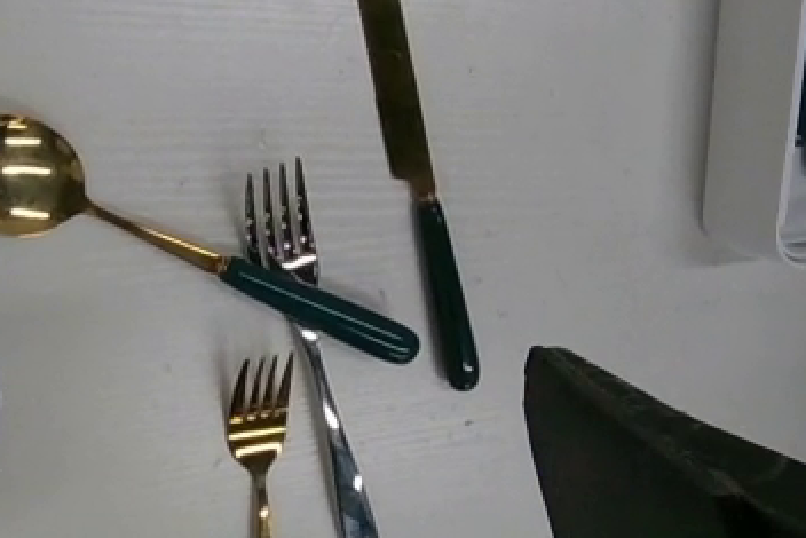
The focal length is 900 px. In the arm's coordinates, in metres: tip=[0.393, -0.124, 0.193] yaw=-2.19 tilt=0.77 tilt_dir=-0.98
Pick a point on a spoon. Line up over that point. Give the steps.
Spoon: pixel (14, 175)
Spot straight below the gripper: (108, 230)
Gap right in the image ≈ -0.030 m
Gap up in the image ≈ 0.022 m
Image right, in the arm's axes = (cos(yaw), sin(yaw)) = (cos(-2.19), sin(-2.19)) = (-0.580, -0.814)
Image up, in the arm's axes = (-sin(yaw), cos(yaw)) = (0.814, -0.580)
Move = gap right · image right + gap up · image up = -0.030 · (-0.580, -0.814) + 0.022 · (0.814, -0.580) = (0.035, 0.012) m
New position = tip + move = (0.393, -0.124) + (0.035, 0.012) = (0.428, -0.112) m
Length of the move = √(0.035² + 0.012²) = 0.037 m
Already lined up (within 0.02 m)? 0.037 ≥ 0.02, so no
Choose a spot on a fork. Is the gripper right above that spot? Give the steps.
Fork: pixel (259, 410)
Spot straight below the gripper: (108, 230)
Gap right in the image ≈ 0.055 m
Gap up in the image ≈ -0.072 m
Image right, in the arm's axes = (cos(yaw), sin(yaw)) = (cos(-2.19), sin(-2.19)) = (-0.580, -0.814)
Image up, in the arm's axes = (-sin(yaw), cos(yaw)) = (0.814, -0.580)
Move = gap right · image right + gap up · image up = 0.055 · (-0.580, -0.814) + (-0.072) · (0.814, -0.580) = (-0.091, -0.003) m
New position = tip + move = (0.393, -0.124) + (-0.091, -0.003) = (0.302, -0.127) m
Length of the move = √((-0.091)² + (-0.003)²) = 0.091 m
Lined up (within 0.02 m)? 0.091 ≥ 0.02, so no
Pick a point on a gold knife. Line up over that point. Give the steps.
Gold knife: pixel (397, 90)
Spot straight below the gripper: (108, 230)
Gap right in the image ≈ 0.109 m
Gap up in the image ≈ 0.048 m
Image right, in the arm's axes = (cos(yaw), sin(yaw)) = (cos(-2.19), sin(-2.19)) = (-0.580, -0.814)
Image up, in the arm's axes = (-sin(yaw), cos(yaw)) = (0.814, -0.580)
Move = gap right · image right + gap up · image up = 0.109 · (-0.580, -0.814) + 0.048 · (0.814, -0.580) = (-0.024, -0.117) m
New position = tip + move = (0.393, -0.124) + (-0.024, -0.117) = (0.369, -0.241) m
Length of the move = √((-0.024)² + (-0.117)²) = 0.119 m
Already lined up (within 0.02 m)? 0.119 ≥ 0.02, so no
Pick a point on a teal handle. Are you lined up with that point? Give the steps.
Teal handle: pixel (365, 330)
Spot straight below the gripper: (108, 230)
Gap right in the image ≈ 0.092 m
Gap up in the image ≈ -0.040 m
Image right, in the arm's axes = (cos(yaw), sin(yaw)) = (cos(-2.19), sin(-2.19)) = (-0.580, -0.814)
Image up, in the arm's axes = (-sin(yaw), cos(yaw)) = (0.814, -0.580)
Move = gap right · image right + gap up · image up = 0.092 · (-0.580, -0.814) + (-0.040) · (0.814, -0.580) = (-0.086, -0.052) m
New position = tip + move = (0.393, -0.124) + (-0.086, -0.052) = (0.307, -0.176) m
Length of the move = √((-0.086)² + (-0.052)²) = 0.100 m
Lined up (within 0.02 m)? 0.100 ≥ 0.02, so no
